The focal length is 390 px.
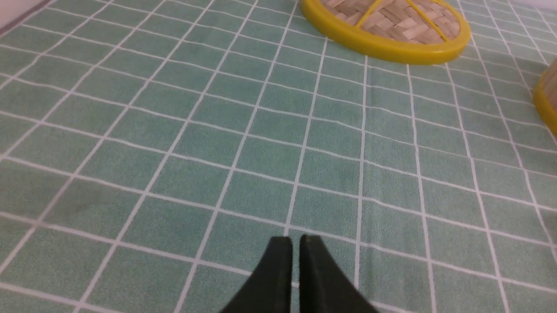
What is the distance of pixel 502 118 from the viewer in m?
0.402

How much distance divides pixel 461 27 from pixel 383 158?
286 mm

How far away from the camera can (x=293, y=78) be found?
388 mm

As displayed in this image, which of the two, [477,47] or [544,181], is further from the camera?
[477,47]

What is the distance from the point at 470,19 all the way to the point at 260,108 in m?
0.418

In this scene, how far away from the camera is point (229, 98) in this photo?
348mm

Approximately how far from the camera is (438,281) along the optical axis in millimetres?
251

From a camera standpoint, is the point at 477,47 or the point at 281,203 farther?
the point at 477,47

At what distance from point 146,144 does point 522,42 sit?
0.541 metres

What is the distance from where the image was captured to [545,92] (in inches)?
16.48

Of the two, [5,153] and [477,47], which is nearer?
[5,153]

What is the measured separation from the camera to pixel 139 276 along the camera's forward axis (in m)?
0.218

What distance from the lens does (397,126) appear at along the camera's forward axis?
1.186 feet

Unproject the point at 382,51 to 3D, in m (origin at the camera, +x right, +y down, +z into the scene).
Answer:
(0.114, -0.123, 0.441)

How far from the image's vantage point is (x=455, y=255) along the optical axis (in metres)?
0.268

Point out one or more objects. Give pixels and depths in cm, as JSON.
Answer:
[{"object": "lid", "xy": [387, 30], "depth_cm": 46.3}]

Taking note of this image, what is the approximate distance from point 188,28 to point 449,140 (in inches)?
11.30

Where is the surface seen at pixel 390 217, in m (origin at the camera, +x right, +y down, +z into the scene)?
(0.079, 0.040, 0.282)
